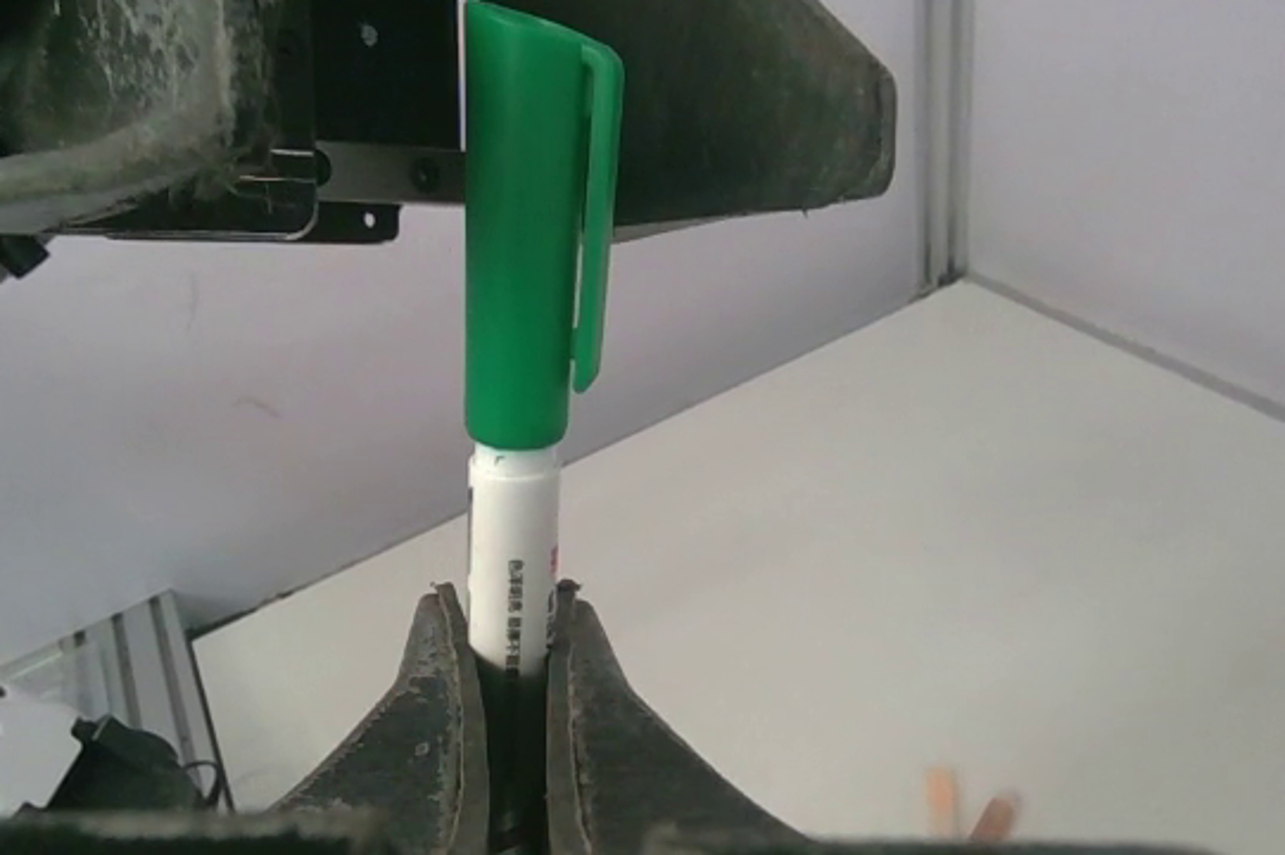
(1) Length of the green pen cap near x=542, y=77 (longest side) in cm? Round it.
Solution: 4
